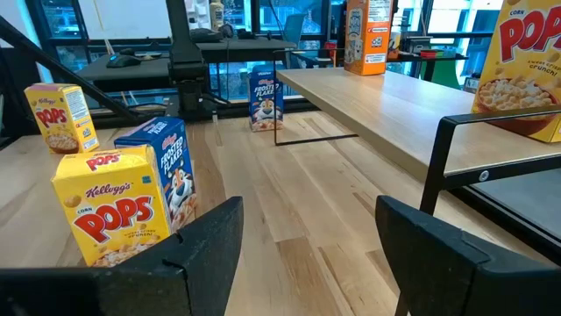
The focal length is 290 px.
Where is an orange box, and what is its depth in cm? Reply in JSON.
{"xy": [369, 12], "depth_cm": 42.0}
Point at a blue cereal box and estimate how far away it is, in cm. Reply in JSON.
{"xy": [160, 132], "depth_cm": 29.7}
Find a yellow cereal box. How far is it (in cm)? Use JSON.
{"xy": [106, 181], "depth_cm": 23.0}
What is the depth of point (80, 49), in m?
3.100
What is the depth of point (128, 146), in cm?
27.8
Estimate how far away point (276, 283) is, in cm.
27.7
